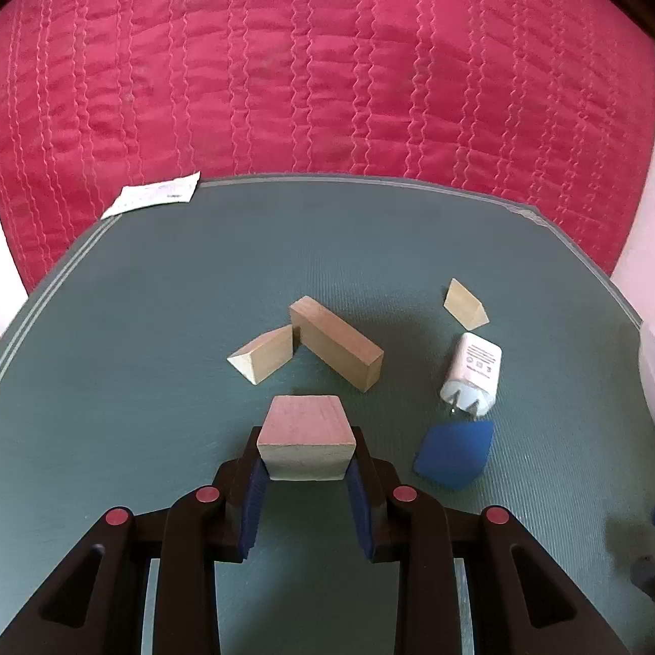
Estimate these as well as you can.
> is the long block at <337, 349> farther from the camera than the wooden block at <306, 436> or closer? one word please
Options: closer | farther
farther
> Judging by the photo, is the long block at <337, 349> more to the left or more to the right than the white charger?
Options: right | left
left
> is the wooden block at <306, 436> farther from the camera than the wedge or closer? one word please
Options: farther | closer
closer
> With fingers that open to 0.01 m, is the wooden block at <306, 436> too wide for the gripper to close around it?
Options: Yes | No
Yes
